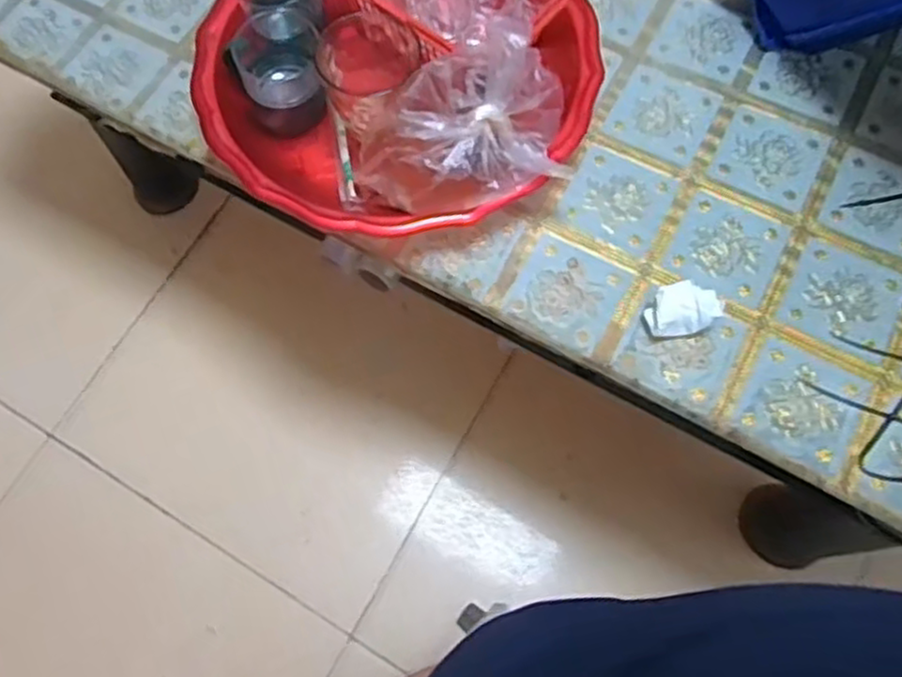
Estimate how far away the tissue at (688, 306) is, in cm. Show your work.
Edge pixels: (641, 312), (725, 312)
Real size ≈ 6.5 cm
Apparent size = 725 - 641 = 84 px
Focal length ≈ 730 px
Distance from the camera = focal length · real size / apparent size = 730 · 6.5 / 84 = 56.5 cm
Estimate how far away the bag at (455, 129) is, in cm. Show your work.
Edge pixels: (368, 194), (555, 76)
Real size ≈ 17.4 cm
Apparent size = √((555 - 368)² + (194 - 76)²) = 221 px
Distance from the camera = focal length · real size / apparent size = 730 · 17.4 / 221 = 57.5 cm
